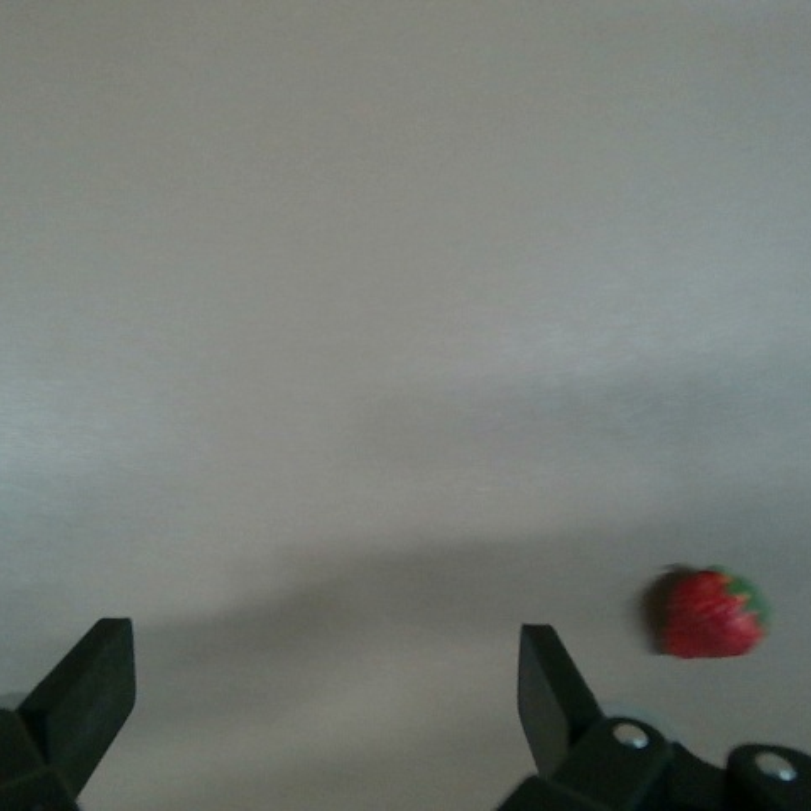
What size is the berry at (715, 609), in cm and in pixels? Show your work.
True span ~ 3.2 cm
Opposite edges: (715, 568), (715, 656)
Span in the image = 656 - 568 = 88 px
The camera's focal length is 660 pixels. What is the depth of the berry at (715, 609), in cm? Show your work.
Distance from the camera = focal length * true span / span in the image = 660 * 3.2 / 88 = 24.0 cm
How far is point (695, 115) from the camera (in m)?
0.262
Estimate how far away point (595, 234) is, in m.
0.258
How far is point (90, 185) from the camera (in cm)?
24.5
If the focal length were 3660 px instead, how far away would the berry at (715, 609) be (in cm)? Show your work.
Distance from the camera = focal length * true span / span in the image = 3660 * 3.2 / 88 = 133.1 cm
